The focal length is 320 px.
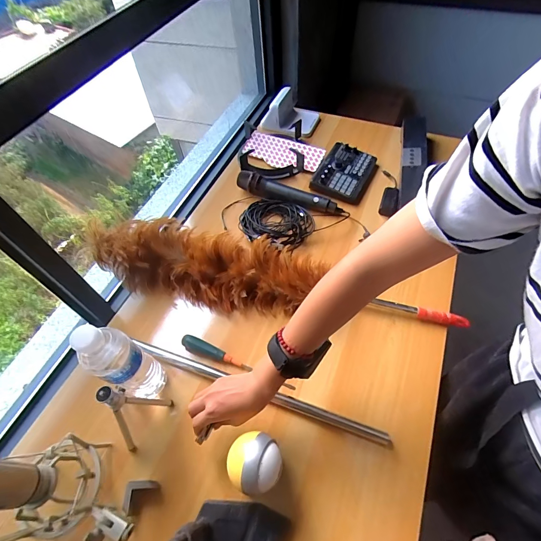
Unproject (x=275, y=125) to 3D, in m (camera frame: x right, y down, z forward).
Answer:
(0.017, -0.446, 0.989)

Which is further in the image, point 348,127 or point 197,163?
point 197,163

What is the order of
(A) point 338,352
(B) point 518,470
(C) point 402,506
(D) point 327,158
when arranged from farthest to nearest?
(D) point 327,158 > (A) point 338,352 > (C) point 402,506 > (B) point 518,470

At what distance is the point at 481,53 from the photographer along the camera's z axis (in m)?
1.367

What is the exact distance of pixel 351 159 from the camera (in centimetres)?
83.0

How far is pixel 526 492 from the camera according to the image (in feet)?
1.212

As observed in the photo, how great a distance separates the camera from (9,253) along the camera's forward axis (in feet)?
1.724

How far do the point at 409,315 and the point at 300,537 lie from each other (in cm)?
39.3

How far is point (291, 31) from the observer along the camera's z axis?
3.727ft

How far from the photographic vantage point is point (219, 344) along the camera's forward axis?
1.906ft

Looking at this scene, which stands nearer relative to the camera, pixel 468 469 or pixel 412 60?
pixel 468 469

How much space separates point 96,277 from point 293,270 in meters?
0.569

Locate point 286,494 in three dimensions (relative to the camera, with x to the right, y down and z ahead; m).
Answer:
(0.023, 0.323, 0.462)

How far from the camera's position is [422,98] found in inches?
56.87

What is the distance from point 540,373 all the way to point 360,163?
67.8cm

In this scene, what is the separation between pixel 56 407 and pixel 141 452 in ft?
0.535

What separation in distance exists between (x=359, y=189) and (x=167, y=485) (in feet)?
2.320

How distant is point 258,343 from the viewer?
23.01 inches

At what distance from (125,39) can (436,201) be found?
0.694m

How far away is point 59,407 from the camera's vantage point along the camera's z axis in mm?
530

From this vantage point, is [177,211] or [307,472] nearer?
[307,472]

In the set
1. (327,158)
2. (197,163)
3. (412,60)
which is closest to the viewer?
(327,158)

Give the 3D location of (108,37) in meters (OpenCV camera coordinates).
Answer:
(-0.290, -0.418, 0.575)
